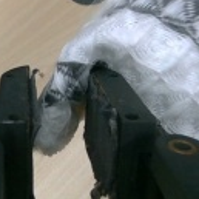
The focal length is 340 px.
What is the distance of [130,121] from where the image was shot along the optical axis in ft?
0.26

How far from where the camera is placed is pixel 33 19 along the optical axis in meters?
0.34

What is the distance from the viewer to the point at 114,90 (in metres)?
0.09

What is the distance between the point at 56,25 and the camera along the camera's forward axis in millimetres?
332

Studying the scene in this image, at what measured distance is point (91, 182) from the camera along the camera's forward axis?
0.28m

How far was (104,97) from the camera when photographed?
3.50 inches

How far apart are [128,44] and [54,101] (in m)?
0.03

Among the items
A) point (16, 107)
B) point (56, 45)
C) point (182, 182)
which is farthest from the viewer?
point (56, 45)

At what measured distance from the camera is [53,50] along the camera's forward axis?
32.4cm

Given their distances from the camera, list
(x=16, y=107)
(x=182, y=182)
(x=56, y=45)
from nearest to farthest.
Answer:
(x=182, y=182) → (x=16, y=107) → (x=56, y=45)

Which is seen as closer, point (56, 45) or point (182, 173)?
point (182, 173)

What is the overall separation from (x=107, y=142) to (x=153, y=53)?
0.165ft

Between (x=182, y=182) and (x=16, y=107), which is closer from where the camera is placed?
(x=182, y=182)

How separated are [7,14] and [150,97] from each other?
0.27 meters

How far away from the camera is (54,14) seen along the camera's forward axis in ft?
1.10

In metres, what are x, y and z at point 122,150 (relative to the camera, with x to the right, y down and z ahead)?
(0.005, 0.011, 0.079)

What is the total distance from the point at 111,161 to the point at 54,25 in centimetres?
27.0

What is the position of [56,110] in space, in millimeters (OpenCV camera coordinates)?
(-15, 4, 116)

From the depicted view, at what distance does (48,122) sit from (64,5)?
0.822 ft

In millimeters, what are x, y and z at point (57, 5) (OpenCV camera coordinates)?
(-43, -98, 340)

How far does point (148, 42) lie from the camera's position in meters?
0.12
